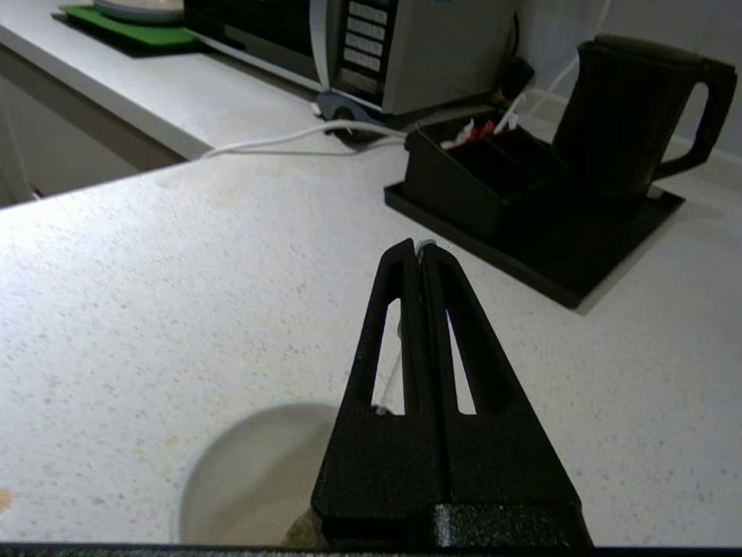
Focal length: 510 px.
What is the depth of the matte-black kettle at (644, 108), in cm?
55.5
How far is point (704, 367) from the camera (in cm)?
43.1
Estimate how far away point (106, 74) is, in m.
0.781
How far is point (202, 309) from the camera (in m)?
0.386
